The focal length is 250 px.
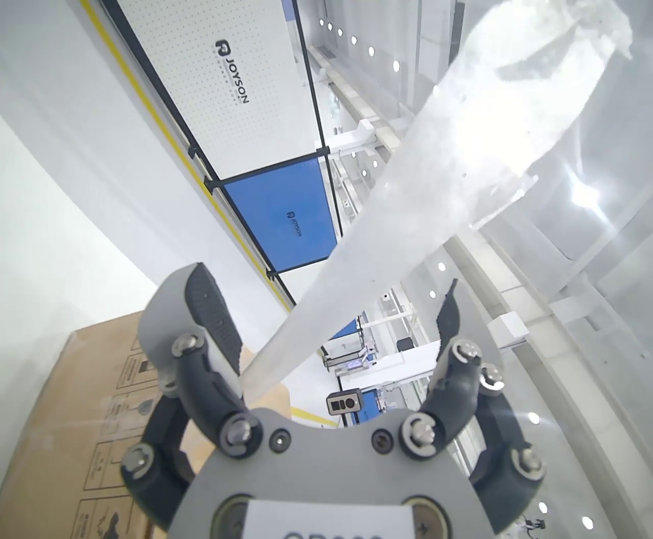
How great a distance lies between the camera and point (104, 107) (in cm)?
114.5

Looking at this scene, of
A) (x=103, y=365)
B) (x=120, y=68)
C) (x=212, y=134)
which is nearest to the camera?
(x=103, y=365)

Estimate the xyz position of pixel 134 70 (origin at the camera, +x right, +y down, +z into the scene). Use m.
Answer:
(-1.286, -1.286, 1.453)

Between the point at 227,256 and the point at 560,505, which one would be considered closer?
the point at 227,256

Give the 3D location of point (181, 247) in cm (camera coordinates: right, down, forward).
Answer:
(-99.4, -14.4, 156.7)

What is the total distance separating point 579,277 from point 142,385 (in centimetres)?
722.2

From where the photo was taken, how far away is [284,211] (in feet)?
8.636

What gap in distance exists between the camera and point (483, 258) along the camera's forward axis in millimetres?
7435

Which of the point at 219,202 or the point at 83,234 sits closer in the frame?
the point at 83,234

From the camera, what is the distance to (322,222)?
285.8cm

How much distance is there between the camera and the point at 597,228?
154.88 inches

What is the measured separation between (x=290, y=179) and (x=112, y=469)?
2.428 meters

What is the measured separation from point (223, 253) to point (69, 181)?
1309mm

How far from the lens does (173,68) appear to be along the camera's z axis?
4.943 ft

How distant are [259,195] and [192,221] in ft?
2.686

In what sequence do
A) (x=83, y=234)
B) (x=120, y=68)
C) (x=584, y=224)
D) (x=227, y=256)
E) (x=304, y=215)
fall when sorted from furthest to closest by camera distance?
(x=584, y=224) > (x=304, y=215) > (x=227, y=256) > (x=120, y=68) > (x=83, y=234)

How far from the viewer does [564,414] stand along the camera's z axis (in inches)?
200.25

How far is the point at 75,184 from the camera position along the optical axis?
0.915 m

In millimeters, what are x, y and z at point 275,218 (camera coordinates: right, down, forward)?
(-634, -563, 2685)

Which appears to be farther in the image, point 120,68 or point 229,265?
point 229,265

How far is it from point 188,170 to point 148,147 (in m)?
0.460

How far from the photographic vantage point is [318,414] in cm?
400.1

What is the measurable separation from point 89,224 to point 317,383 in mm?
4945
